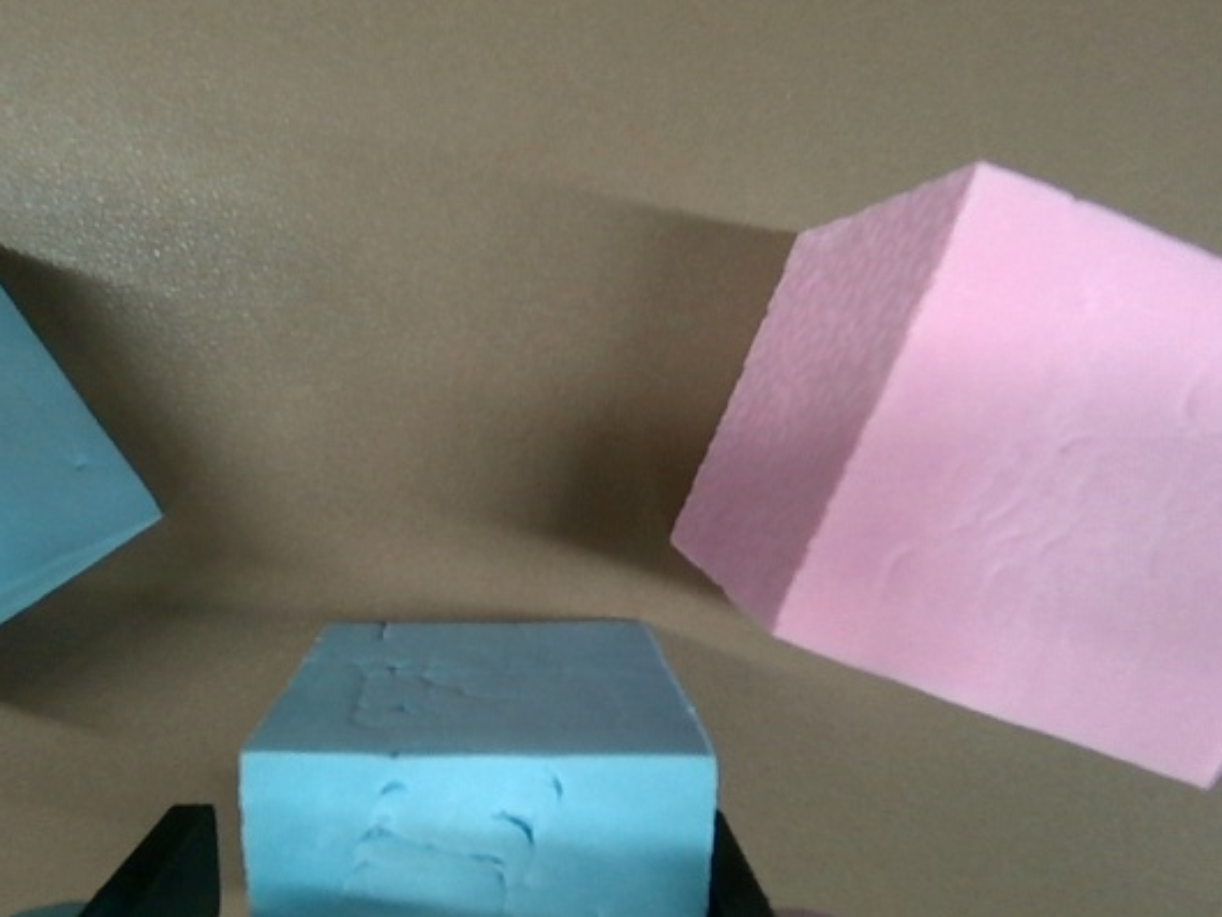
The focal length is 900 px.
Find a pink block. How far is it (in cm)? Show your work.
Location: (1006, 541)
Edges: (933, 694), (1110, 212)
Size in the image = sqrt((1110 - 933)^2 + (694 - 212)^2) = 513 px
Actual size ≈ 5.9 cm
Distance from the camera = focal length * actual size / size in the image = 900 * 5.9 / 513 = 10.4 cm
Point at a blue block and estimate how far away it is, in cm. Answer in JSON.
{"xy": [474, 846], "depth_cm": 11.3}
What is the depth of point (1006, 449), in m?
0.105
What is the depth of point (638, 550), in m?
0.170
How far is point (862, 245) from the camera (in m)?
0.127
